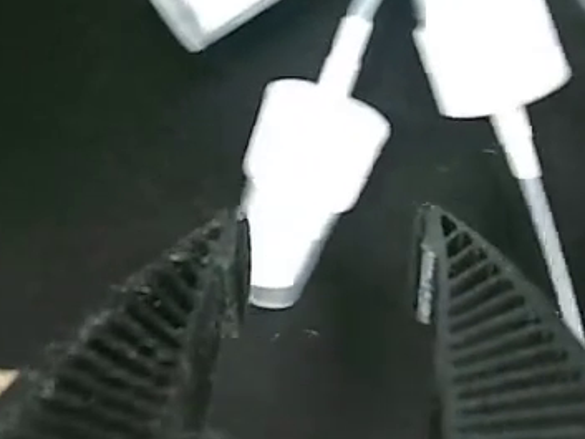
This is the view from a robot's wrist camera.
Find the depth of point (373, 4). Point (373, 4) sits 0.133 metres from the camera.
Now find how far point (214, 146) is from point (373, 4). The distance from point (373, 4) to point (214, 146) is 0.043 metres.
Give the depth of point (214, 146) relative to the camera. The distance between the camera and point (214, 146) comes out to 0.151 metres.
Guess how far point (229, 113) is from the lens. From the lens, point (229, 113) is about 0.149 metres away.
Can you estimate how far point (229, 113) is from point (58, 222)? Measured in 3D, the distance from point (58, 222) to point (229, 113) is 0.042 metres.
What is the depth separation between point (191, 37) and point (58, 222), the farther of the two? Point (58, 222) is farther from the camera than point (191, 37) by 0.022 metres.
